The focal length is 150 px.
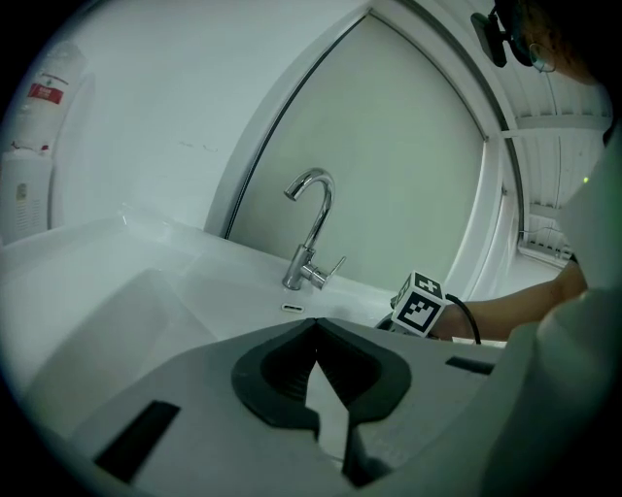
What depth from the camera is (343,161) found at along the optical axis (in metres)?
0.505

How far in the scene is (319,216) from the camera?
0.323 metres

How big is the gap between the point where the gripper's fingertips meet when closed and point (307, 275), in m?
0.221

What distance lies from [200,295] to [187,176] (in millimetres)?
286

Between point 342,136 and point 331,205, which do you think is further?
point 342,136

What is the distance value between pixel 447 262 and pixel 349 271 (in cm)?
84.0

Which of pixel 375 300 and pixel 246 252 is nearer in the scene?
pixel 246 252

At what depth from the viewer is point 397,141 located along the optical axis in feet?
1.757

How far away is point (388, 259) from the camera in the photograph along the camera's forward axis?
0.659 meters

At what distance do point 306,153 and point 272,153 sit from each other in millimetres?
119

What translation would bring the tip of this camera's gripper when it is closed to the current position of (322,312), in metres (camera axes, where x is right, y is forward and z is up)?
(0.017, 0.235, -0.106)

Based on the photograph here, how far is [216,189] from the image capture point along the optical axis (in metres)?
0.303

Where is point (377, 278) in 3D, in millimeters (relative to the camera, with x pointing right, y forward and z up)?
(317, 669, -148)

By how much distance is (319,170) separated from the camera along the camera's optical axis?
22.5 centimetres

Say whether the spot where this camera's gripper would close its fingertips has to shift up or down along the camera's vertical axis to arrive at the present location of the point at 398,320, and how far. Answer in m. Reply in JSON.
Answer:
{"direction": "down", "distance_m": 0.064}

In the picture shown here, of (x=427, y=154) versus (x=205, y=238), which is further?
(x=427, y=154)

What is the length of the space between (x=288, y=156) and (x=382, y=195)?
41.2 centimetres

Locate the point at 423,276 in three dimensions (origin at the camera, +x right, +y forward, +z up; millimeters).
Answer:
(207, 233, -53)

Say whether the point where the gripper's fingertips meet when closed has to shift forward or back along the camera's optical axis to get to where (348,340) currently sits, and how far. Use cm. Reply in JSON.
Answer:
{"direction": "back", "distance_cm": 3.9}

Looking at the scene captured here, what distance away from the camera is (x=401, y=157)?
558 millimetres

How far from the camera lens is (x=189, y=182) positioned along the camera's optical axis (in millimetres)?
280

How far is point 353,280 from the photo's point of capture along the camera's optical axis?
630mm

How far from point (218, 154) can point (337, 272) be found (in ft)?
1.852

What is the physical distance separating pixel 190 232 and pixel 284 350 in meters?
0.378

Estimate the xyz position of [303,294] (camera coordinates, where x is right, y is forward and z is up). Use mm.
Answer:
(-21, 356, -118)

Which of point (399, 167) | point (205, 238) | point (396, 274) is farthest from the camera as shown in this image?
point (396, 274)

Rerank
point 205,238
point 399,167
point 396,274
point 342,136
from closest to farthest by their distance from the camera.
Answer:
point 205,238
point 342,136
point 399,167
point 396,274
